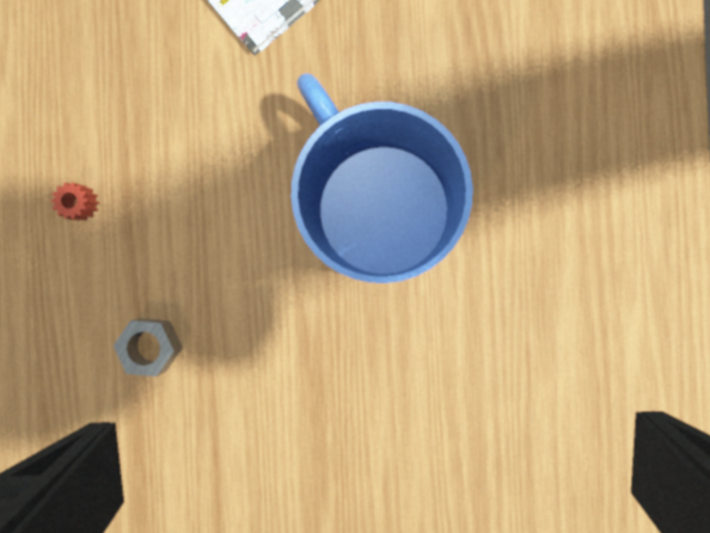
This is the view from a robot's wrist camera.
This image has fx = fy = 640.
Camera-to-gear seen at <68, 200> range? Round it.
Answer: That's 39 cm.
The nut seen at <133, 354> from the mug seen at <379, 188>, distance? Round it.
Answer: About 18 cm apart.
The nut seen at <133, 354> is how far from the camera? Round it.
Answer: I'd say 39 cm.
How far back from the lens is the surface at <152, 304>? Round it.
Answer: The camera is 40 cm from the surface at <152, 304>.
